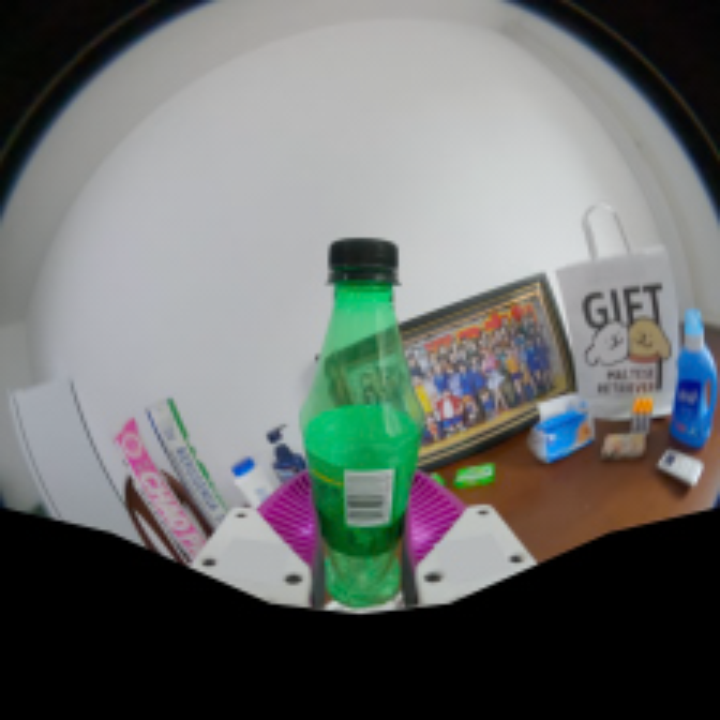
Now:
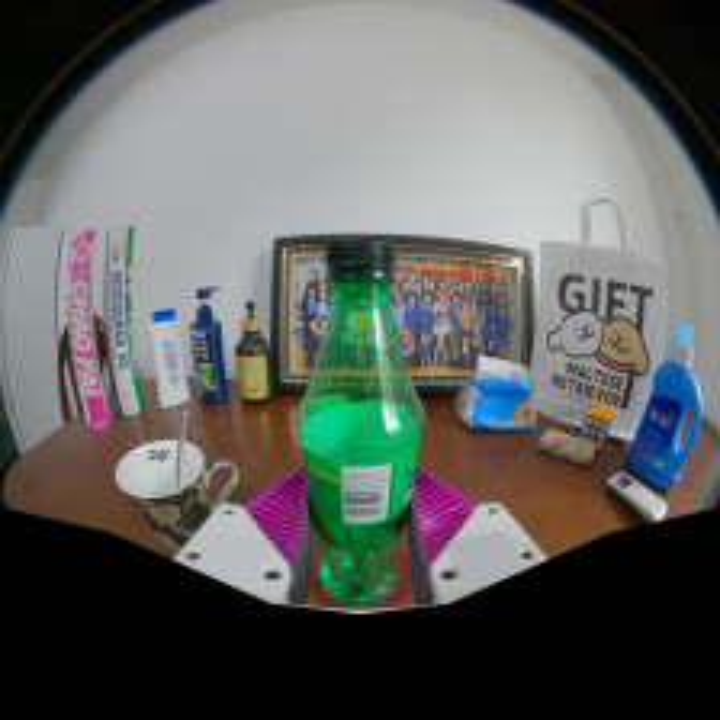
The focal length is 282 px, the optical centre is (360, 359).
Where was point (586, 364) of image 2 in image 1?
[621, 368]
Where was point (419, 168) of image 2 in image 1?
[416, 230]
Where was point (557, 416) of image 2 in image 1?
[609, 415]
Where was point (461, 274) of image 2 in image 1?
[493, 324]
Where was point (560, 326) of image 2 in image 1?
[593, 343]
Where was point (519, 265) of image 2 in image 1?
[537, 289]
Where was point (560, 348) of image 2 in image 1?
[598, 362]
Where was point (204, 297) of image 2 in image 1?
[276, 438]
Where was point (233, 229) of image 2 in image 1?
[266, 355]
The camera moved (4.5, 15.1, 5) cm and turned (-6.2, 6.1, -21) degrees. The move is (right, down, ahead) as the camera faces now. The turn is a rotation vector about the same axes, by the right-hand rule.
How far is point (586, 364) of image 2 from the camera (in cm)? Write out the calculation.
Match in image 1: (621, 368)
Lens distortion: too large to triangulate
Depth by eye ≈ 39.6 cm
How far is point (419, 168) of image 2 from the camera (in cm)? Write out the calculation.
Match in image 1: (416, 230)
Lens distortion: too large to triangulate
Depth by eye ≈ 58.3 cm
